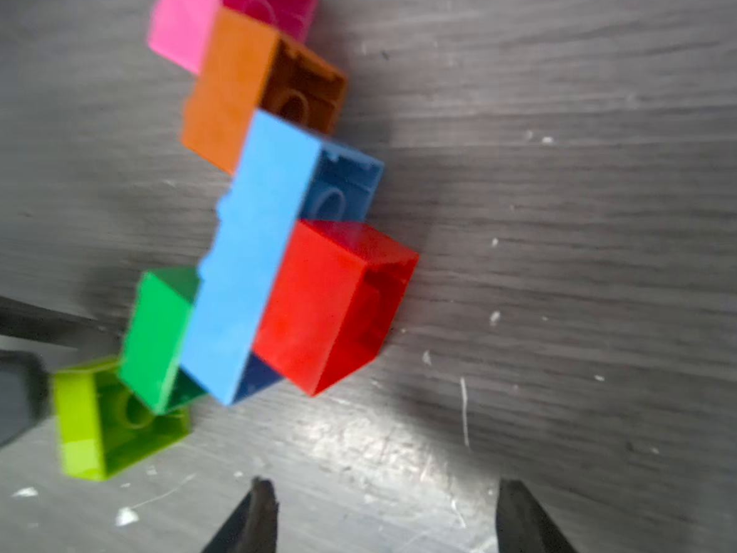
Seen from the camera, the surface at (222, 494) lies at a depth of 0.156 metres.
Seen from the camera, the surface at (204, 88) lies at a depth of 0.101 metres.
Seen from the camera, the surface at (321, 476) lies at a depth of 0.134 metres.
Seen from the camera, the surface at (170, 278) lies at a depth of 0.117 metres.
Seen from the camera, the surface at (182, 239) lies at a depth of 0.154 metres.
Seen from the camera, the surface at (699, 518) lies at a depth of 0.086 metres.
